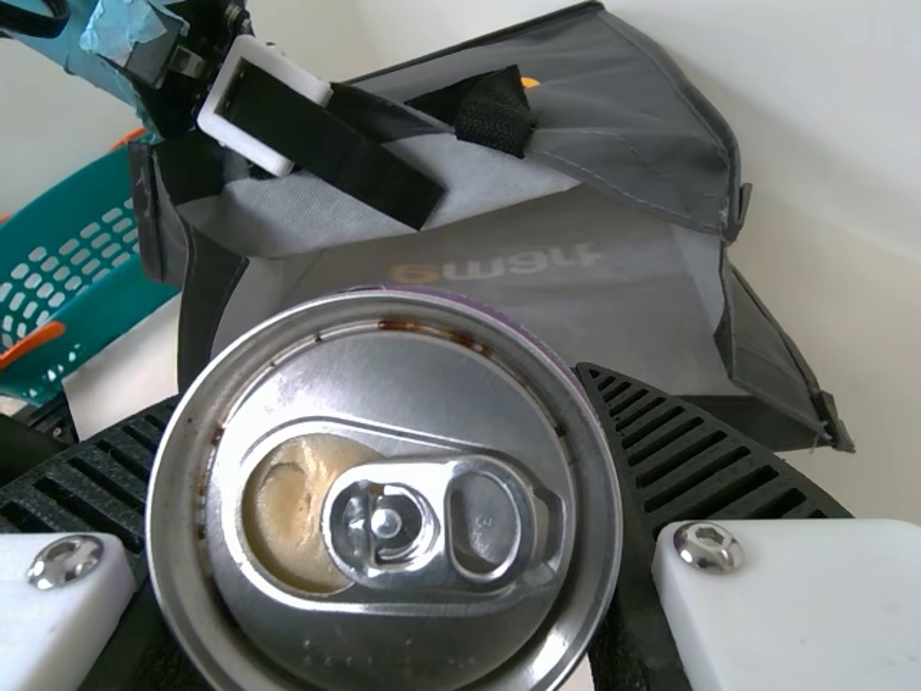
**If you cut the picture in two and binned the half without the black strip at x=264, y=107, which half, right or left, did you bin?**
Right.

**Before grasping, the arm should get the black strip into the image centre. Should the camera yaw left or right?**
Left.

